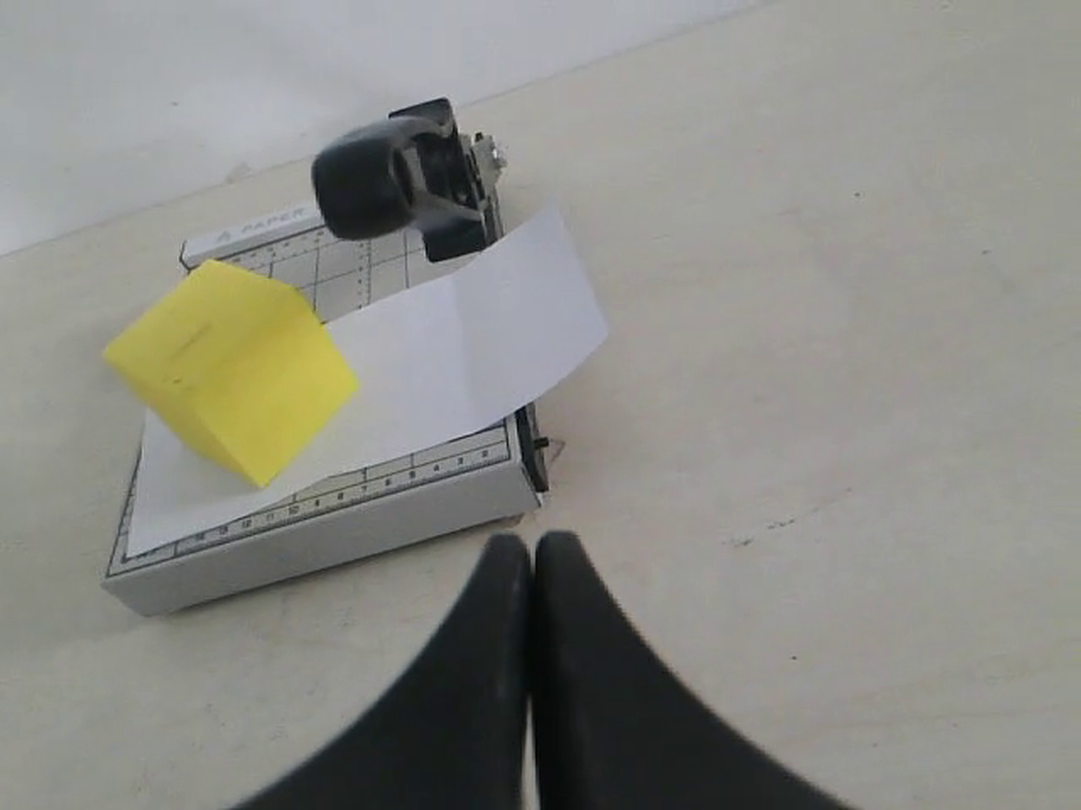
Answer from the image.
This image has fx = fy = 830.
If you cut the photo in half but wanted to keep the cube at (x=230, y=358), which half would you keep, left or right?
Left
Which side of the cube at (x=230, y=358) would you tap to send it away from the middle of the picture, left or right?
Right
